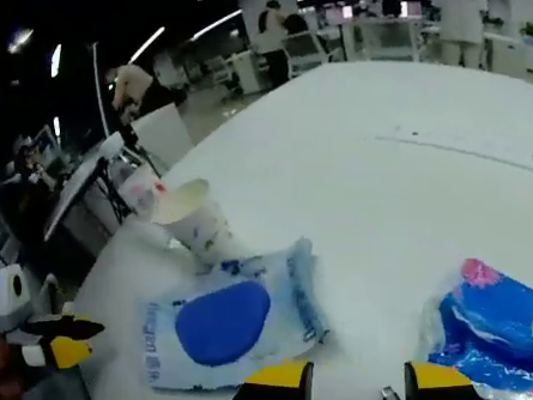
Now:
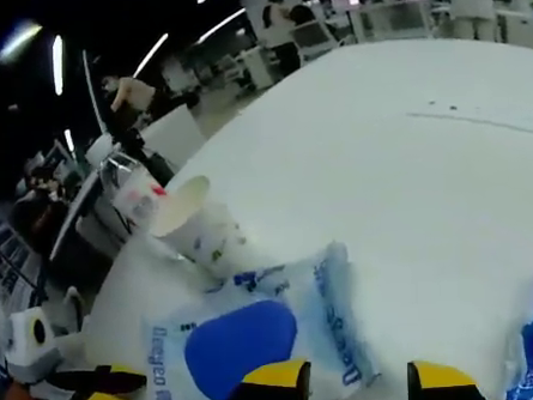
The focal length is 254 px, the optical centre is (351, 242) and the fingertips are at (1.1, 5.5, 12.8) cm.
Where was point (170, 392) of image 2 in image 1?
[159, 358]
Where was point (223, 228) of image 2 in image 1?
[216, 222]
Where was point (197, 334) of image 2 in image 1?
[186, 309]
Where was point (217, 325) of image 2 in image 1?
[204, 301]
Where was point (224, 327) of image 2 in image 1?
[210, 303]
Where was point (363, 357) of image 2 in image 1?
[319, 322]
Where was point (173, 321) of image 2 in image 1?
[165, 298]
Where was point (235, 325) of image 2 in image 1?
[220, 302]
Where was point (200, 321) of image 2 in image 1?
[190, 298]
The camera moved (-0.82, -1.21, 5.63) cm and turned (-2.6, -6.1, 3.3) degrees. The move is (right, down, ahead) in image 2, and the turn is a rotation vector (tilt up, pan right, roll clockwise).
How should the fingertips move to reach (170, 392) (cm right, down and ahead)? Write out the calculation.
Match in image 1: (159, 358)
Lens distortion: too large to triangulate
Estimated depth ≈ 15.3 cm
Right of the camera ≈ -16.2 cm
Down from the camera ≈ 13.4 cm
Offset = (right, down, depth) − fingertips = (-16.2, 13.4, 15.3) − (1.1, 5.5, 12.8) = (-17.3, 7.9, 2.5) cm
Between the fingers? no
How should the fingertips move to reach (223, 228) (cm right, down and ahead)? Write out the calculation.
Match in image 1: (216, 222)
Lens distortion: too large to triangulate
Estimated depth ≈ 18.9 cm
Right of the camera ≈ -10.5 cm
Down from the camera ≈ -1.2 cm
Offset = (right, down, depth) − fingertips = (-10.5, -1.2, 18.9) − (1.1, 5.5, 12.8) = (-11.6, -6.7, 6.1) cm
Between the fingers? no
